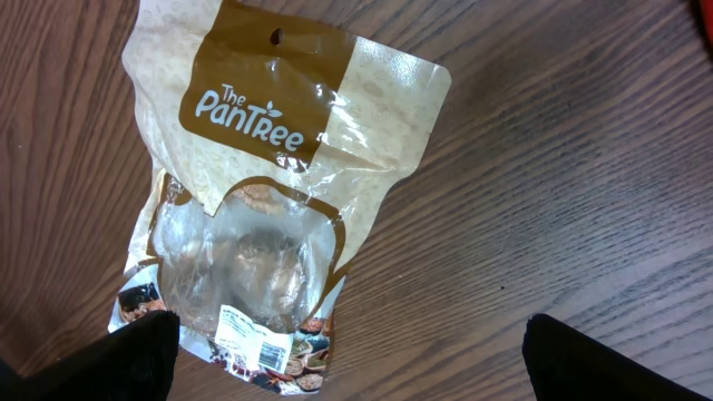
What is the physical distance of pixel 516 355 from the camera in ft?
0.645

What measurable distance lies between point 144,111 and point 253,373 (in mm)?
177

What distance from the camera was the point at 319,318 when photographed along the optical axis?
210 millimetres

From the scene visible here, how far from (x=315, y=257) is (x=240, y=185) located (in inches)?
2.15

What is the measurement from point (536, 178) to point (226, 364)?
222mm

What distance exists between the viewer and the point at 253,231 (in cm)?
19.5

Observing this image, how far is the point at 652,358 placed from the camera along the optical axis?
0.173 meters

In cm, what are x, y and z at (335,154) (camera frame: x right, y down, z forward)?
(-0.8, -2.0, 16.5)

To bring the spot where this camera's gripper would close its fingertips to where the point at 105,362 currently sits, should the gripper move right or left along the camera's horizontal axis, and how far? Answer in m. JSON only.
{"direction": "left", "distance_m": 0.047}

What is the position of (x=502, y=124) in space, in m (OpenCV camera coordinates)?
(0.064, -0.032, 0.153)

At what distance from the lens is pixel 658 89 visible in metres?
0.132

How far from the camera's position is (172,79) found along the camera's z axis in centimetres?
17.2

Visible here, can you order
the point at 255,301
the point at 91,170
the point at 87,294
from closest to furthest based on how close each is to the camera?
the point at 255,301
the point at 91,170
the point at 87,294

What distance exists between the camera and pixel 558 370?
7.9 cm

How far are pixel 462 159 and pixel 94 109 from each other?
223 mm

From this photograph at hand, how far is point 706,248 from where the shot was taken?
0.148 meters

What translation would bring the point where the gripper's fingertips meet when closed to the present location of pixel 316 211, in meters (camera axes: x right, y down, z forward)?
(-0.018, -0.029, 0.084)

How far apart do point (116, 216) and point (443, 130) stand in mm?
234

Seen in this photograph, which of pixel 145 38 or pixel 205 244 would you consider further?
pixel 205 244

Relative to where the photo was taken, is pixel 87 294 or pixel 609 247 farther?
pixel 87 294

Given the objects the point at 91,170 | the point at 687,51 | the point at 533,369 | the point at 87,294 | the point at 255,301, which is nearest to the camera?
the point at 533,369

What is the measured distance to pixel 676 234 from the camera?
149 mm

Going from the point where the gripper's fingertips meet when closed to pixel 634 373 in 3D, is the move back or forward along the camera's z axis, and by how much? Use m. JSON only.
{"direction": "back", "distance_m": 0.032}

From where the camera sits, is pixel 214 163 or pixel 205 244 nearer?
pixel 214 163

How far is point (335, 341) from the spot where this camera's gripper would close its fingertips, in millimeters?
153

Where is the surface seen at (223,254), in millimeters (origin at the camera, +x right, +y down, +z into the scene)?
(-75, 32, 208)

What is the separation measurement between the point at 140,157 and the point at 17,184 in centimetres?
13.9
